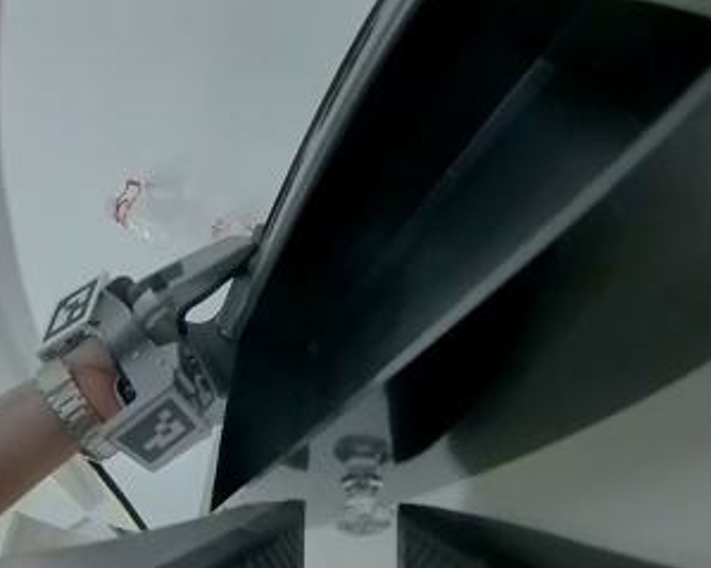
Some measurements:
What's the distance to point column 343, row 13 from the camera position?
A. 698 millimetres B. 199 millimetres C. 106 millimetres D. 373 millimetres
D
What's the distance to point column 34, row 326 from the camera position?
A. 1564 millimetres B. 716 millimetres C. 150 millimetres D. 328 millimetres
B
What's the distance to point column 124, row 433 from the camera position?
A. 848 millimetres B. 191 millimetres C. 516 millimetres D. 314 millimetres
B
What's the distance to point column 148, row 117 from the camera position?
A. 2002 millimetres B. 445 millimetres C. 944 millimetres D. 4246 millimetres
B
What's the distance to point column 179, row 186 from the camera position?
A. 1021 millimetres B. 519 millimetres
B
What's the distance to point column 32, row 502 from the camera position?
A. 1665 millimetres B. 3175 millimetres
A
